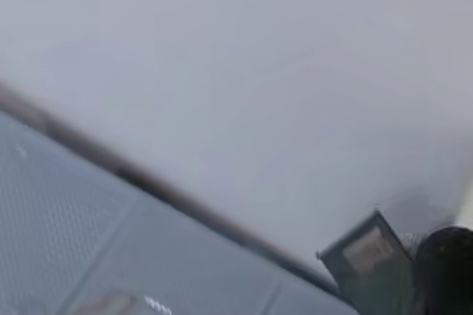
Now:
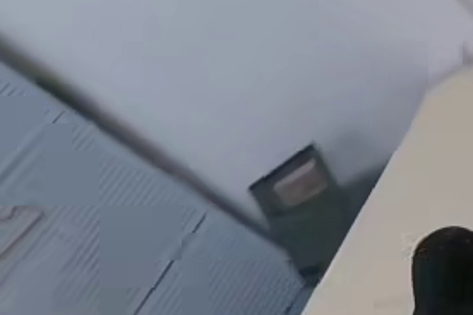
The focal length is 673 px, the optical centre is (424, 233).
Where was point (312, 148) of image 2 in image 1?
[378, 215]
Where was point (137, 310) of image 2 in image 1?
out of view
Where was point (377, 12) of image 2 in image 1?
[427, 83]
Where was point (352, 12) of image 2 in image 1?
[402, 86]
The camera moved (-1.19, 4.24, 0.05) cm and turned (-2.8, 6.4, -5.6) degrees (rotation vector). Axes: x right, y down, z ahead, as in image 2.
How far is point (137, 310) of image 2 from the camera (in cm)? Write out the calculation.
Match in image 1: out of view, so can't triangulate
Depth ≈ 149.3 cm
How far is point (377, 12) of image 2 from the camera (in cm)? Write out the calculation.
Match in image 1: (427, 83)
Lens distortion: small
With the camera's turn undone = (427, 83) rotated by (2.8, -6.4, 5.6) degrees = (368, 45)
Shift in y = 45 − 12 = 33 px
Pixels from centre = 45 − 233 = -188 px
Depth = (focal length × move down − pixels from centre × move ahead) / shift = (673 × 4.24 − (-188) × 0.05) / 33 = (2853.52 − (-9.4)) / 33 = 2862.92 / 33 = 86.8 cm
